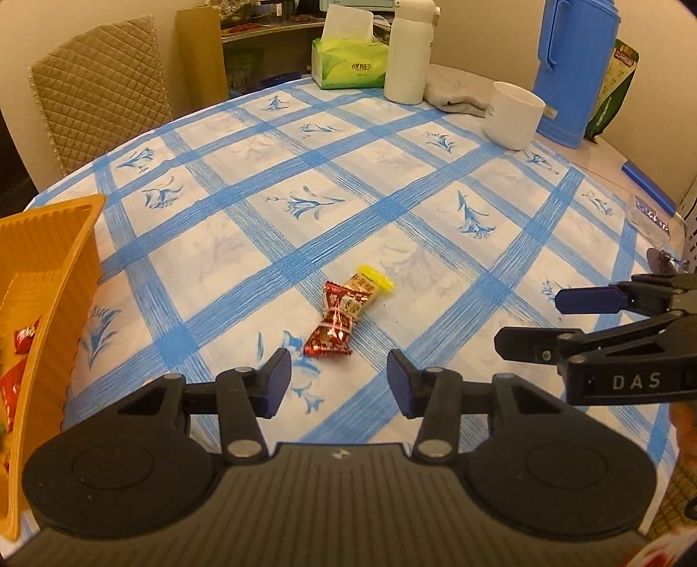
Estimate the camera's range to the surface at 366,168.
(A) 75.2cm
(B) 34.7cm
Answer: B
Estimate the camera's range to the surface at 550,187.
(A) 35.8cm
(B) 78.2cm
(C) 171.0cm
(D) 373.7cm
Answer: A
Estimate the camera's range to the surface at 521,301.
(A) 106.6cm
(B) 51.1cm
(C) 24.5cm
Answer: C
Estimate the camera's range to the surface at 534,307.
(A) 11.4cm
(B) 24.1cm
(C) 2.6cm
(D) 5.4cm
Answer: B
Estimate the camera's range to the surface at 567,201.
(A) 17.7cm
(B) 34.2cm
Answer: B
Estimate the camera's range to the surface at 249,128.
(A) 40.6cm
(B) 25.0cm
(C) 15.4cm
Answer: A
